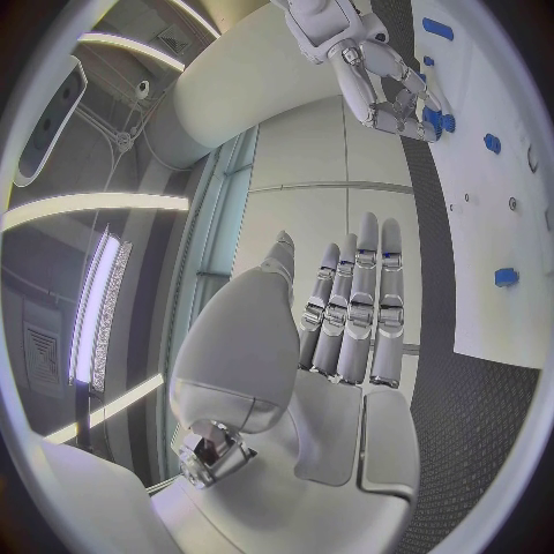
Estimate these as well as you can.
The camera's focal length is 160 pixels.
(1) nearer the camera? point (296, 164) or point (341, 148)
Answer in a sentence.
Solution: Comparing how far point (296, 164) and point (341, 148) are from the camera, the nearer is point (341, 148).
(2) i need the depth for point (336, 114)
In mm, please. Tell me briefly.
Solution: The range from the camera to point (336, 114) is 950mm.
(3) Depth to point (188, 164), please. In mm, please. Tell me briefly.
Solution: By my estimate, point (188, 164) is 1650mm from the camera.
(4) the depth at point (342, 217) (mm)? Tell me briefly.
Solution: The range from the camera to point (342, 217) is 877mm.
(5) Could you estimate how far point (206, 122) is from the camera (mm)? Tell me briefly.
Solution: The distance between the lens and point (206, 122) is 1001mm.
(6) What is the distance between the camera and point (278, 135) (mm)? Tell me briefly.
Solution: In this image, the depth of point (278, 135) is roughly 1188mm.
